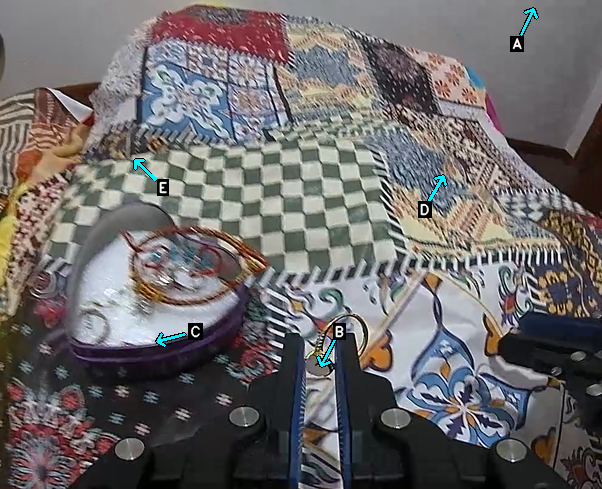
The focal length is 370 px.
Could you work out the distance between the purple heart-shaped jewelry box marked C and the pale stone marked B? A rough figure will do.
roughly 9 cm
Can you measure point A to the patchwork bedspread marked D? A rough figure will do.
About 162 cm apart.
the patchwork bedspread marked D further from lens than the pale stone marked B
yes
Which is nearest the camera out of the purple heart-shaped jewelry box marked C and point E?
The purple heart-shaped jewelry box marked C is closer.
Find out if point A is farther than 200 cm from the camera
no
